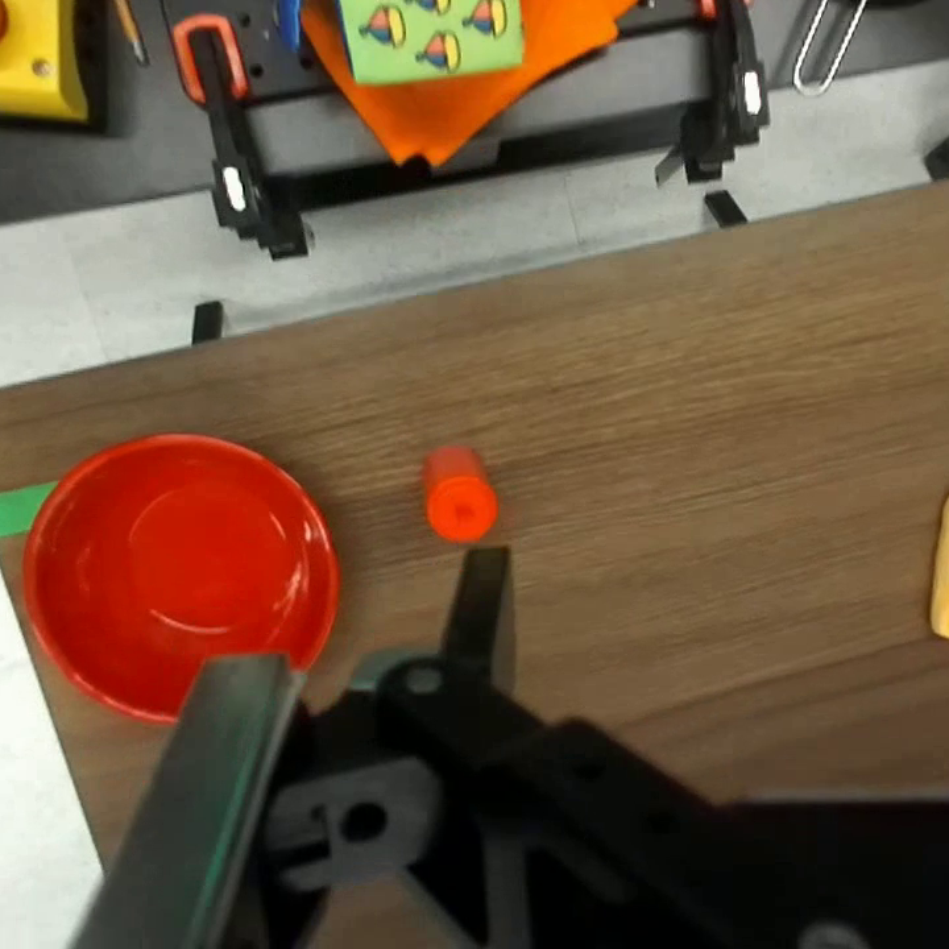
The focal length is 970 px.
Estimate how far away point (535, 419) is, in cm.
57.2
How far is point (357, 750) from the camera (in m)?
0.11
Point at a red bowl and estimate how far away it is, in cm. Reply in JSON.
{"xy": [181, 558], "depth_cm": 55.4}
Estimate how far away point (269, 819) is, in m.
0.09
